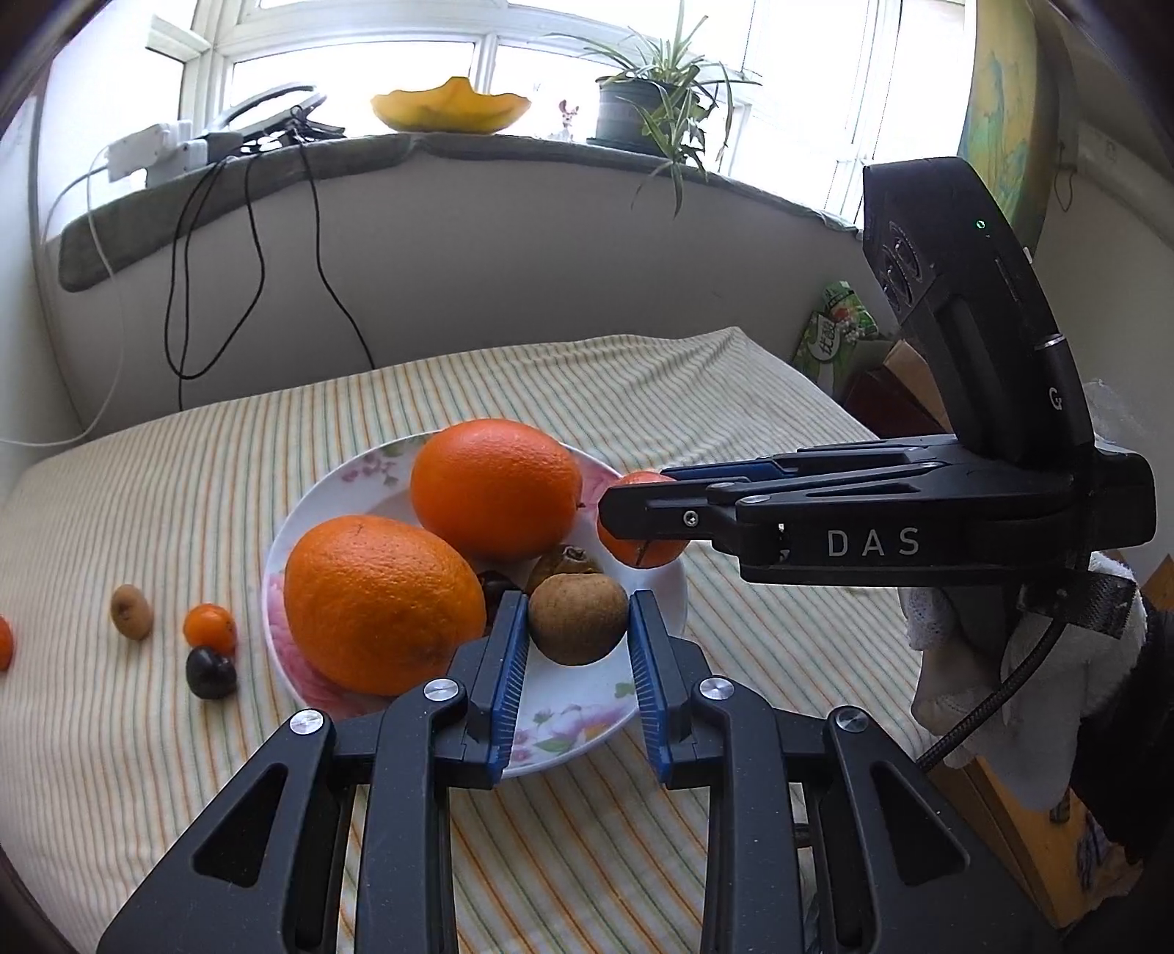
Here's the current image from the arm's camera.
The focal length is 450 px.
For my lab report, what is the width of the kiwi at pixel <577, 610>?
(1) 24.8cm
(2) 2.5cm
(3) 5.3cm
(4) 11.5cm
2
Estimate, in the real 3D scene, the distance from the kiwi at pixel <577, 610> to the dark fruit at pixel <210, 671>.
(1) 15.4cm
(2) 33.6cm
(3) 7.1cm
1
